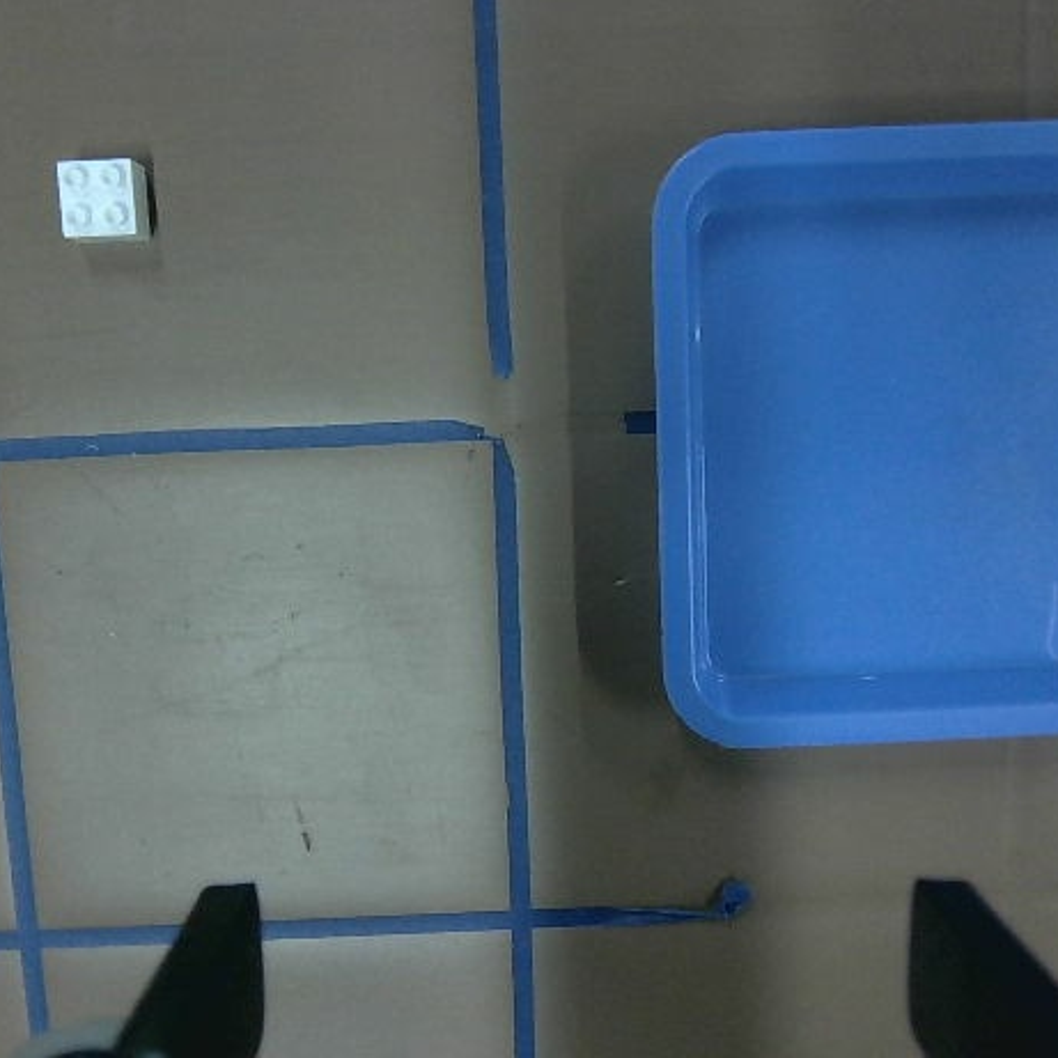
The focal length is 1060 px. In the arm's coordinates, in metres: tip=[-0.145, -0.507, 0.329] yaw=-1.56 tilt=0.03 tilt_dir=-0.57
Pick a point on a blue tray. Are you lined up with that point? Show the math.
Blue tray: at (948, 340)
Going straight down, the gripper lands at: (530, 569)
Gap right in the picture ~ 0.192 m
Gap up in the picture ~ 0.101 m
Picture right, in the arm's axes = (cos(yaw), sin(yaw)) = (cos(-1.56), sin(-1.56)) = (0.011, -1.000)
Picture up, in the arm's axes = (-sin(yaw), cos(yaw)) = (1.000, 0.011)
Move = gap right * picture right + gap up * picture up = 0.192 * (0.011, -1.000) + 0.101 * (1.000, 0.011) = (0.103, -0.191) m
Goal = tip + move = (-0.145, -0.507) + (0.103, -0.191) = (-0.042, -0.698) m
Distance to move = sqrt(0.103**2 + (-0.191)**2) = 0.217 m
Lined up (within 0.02 m)? 0.217 >= 0.02, so no
